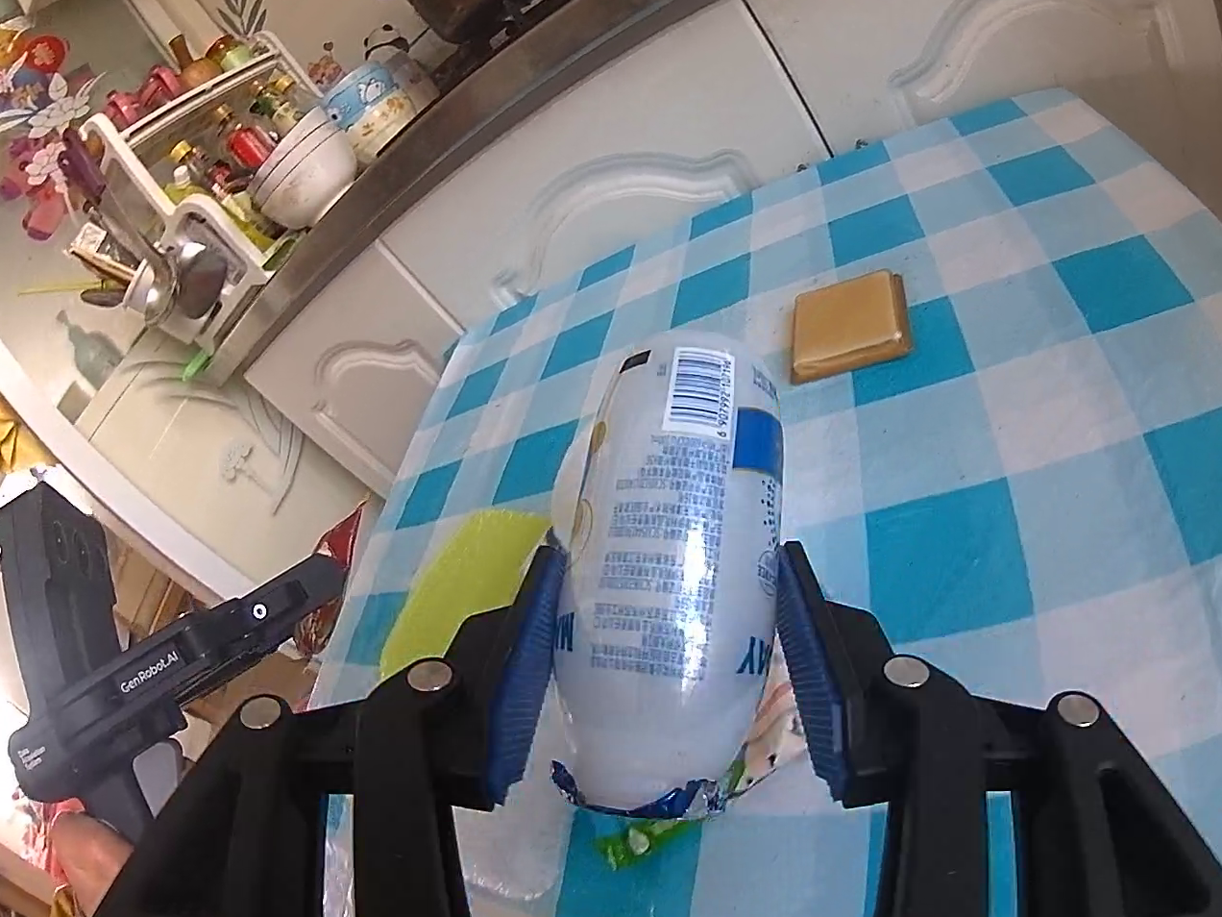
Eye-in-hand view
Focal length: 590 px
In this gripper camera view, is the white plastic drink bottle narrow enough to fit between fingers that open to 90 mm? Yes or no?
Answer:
yes
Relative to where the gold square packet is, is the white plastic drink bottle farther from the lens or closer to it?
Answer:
closer
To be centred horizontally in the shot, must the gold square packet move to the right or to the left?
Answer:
left
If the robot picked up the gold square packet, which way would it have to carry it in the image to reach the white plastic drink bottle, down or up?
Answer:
down
